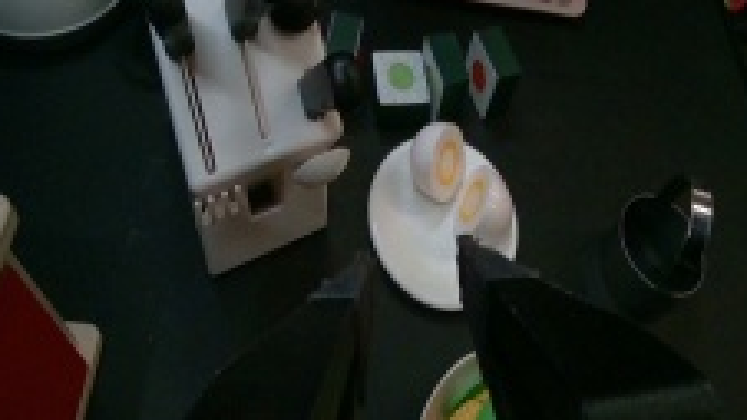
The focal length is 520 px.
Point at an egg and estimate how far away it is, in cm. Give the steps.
Pixel: (437, 153)
Opposite edges: (411, 162), (464, 162)
Apparent size = 464 − 411 = 53 px
Real size ≈ 3.6 cm
Distance = focal length × real size ÷ apparent size = 520 × 3.6 ÷ 53 = 35.3 cm
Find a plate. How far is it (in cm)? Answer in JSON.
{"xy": [414, 239], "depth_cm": 33.7}
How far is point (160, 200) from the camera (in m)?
0.332
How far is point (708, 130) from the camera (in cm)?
43.3
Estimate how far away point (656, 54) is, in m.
0.464
